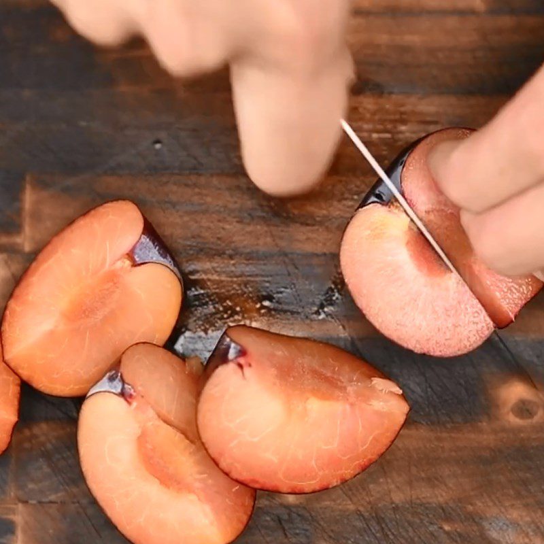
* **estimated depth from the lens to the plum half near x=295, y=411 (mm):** 302
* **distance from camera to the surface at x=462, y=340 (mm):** 321
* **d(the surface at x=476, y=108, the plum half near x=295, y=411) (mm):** 96
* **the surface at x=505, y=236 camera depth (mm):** 269
